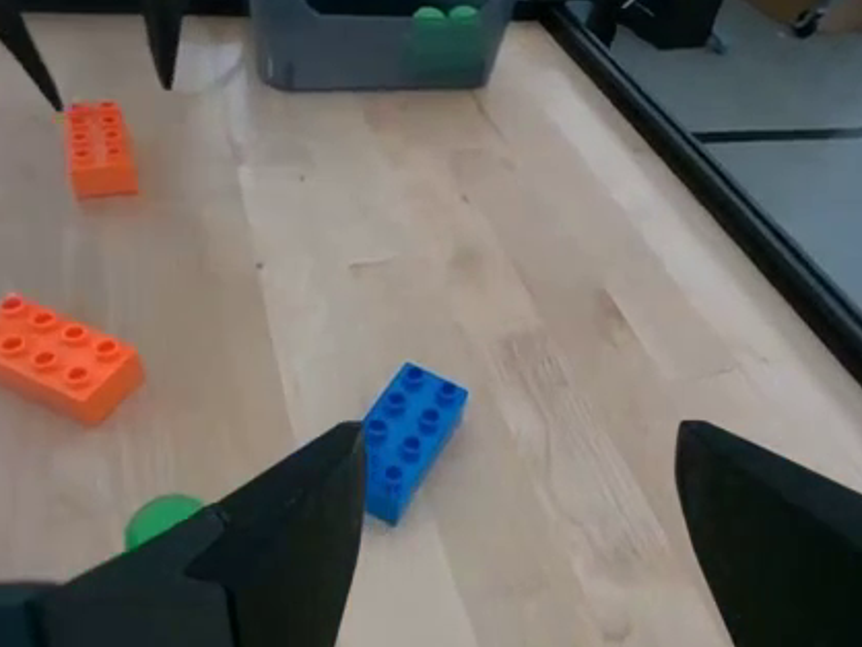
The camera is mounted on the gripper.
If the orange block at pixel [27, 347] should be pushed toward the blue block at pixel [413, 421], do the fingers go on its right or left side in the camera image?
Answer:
left
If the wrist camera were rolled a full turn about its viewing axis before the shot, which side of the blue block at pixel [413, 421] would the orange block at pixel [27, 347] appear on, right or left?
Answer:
left
